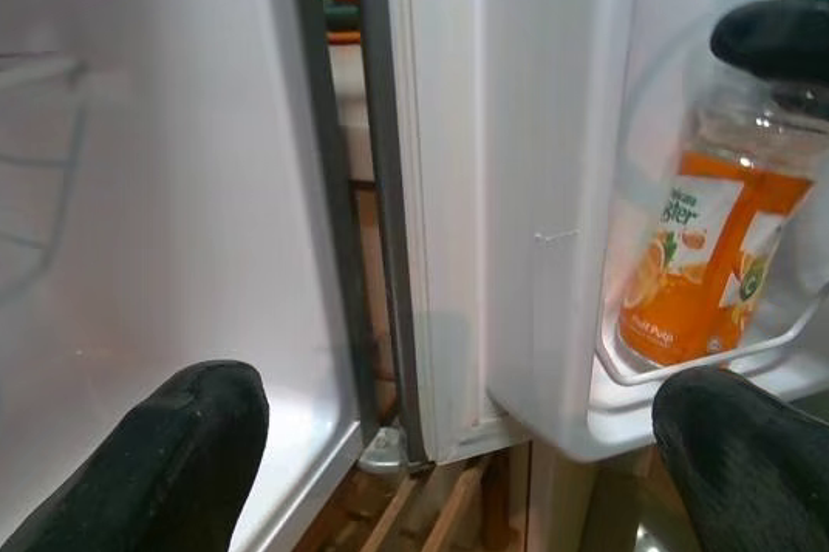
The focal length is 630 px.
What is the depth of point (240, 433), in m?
0.09
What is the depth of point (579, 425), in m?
0.26
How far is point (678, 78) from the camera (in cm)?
25.9
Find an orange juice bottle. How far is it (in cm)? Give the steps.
Location: (752, 153)
Opposite edges: (668, 197), (773, 250)
Apparent size = √((773 − 668)² + (250 − 197)²) = 118 px
Real size ≈ 4.7 cm
Distance from the camera = focal length × real size ÷ apparent size = 630 × 4.7 ÷ 118 = 25.1 cm
